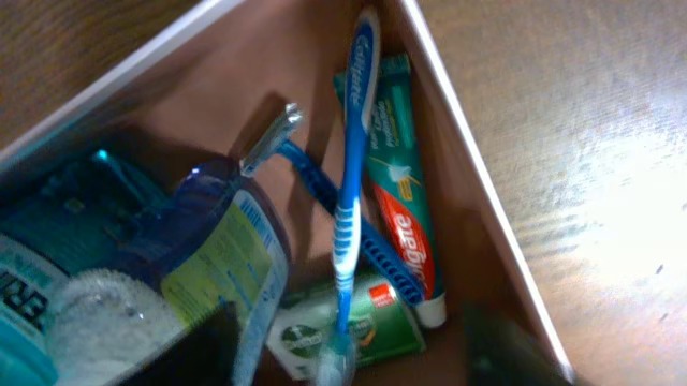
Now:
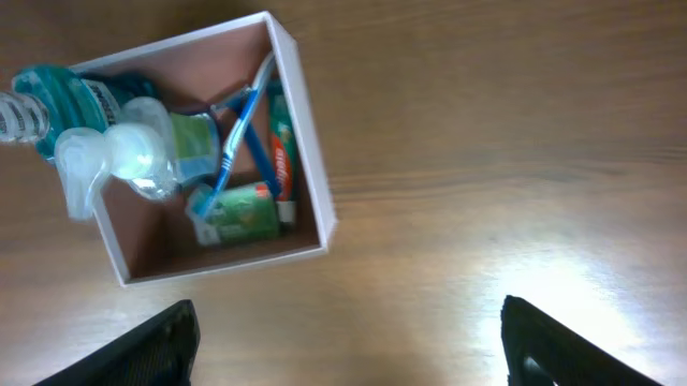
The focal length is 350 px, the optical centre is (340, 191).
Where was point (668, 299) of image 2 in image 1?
out of view
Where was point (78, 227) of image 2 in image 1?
hidden
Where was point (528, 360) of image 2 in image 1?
on the gripper
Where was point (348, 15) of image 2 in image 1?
out of view
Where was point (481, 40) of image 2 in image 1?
out of view
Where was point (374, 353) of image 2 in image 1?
out of view
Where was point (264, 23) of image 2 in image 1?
out of view
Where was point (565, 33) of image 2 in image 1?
out of view
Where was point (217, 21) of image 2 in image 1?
out of view
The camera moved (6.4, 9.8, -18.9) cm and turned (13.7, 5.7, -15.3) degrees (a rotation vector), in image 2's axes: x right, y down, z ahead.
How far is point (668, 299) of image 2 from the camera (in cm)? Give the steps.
Same point in image 1: out of view, so can't triangulate
Estimated depth ≈ 35.9 cm
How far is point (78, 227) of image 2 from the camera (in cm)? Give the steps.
Same point in image 1: hidden, so can't triangulate
Estimated depth ≈ 40.9 cm
